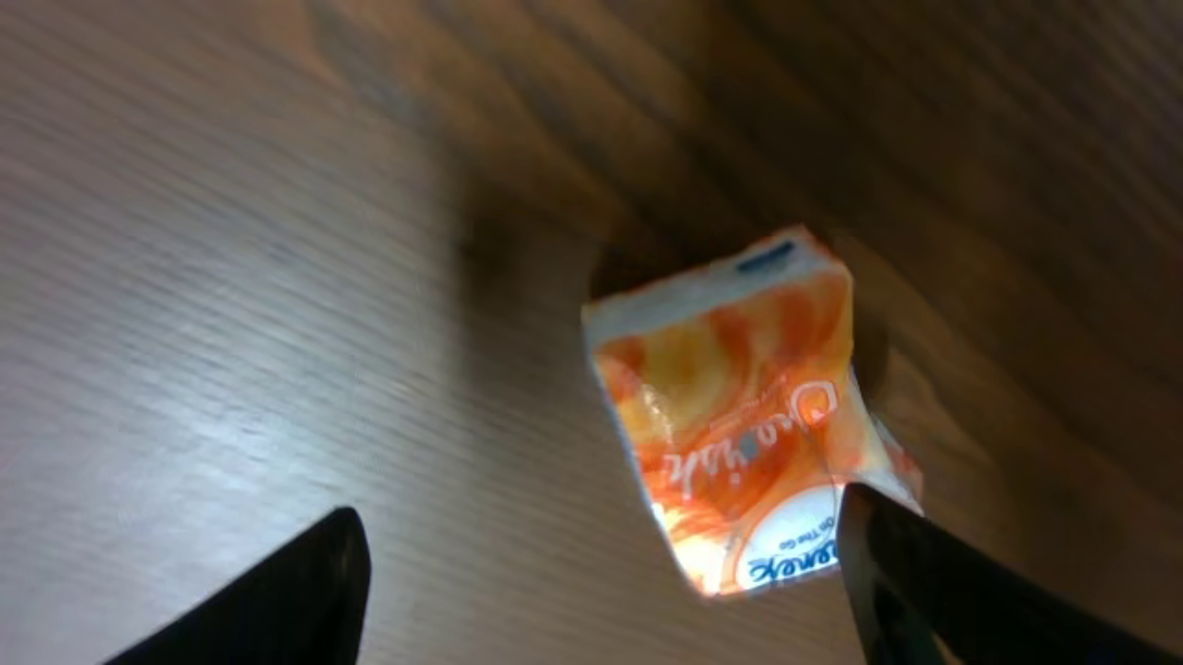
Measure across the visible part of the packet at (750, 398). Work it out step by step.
Real size: about 7.0 cm
Opposite edges: (701, 268), (814, 569)
Apparent size = sqrt((814 - 701)^2 + (569 - 268)^2) = 322 px
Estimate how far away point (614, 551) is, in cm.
15.9
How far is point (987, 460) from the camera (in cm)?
17.6
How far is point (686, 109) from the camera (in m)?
0.136
